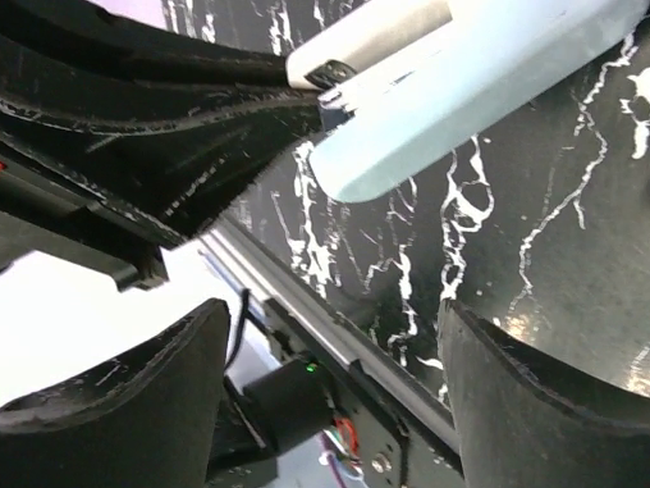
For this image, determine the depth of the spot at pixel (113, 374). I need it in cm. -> 9.0 centimeters
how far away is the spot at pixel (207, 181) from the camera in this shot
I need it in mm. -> 179 millimeters
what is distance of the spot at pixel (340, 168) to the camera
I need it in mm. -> 157 millimeters
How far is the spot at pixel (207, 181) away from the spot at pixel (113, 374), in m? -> 0.100 meters
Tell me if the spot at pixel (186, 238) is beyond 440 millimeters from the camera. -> no
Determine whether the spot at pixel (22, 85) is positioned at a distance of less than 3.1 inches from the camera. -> no
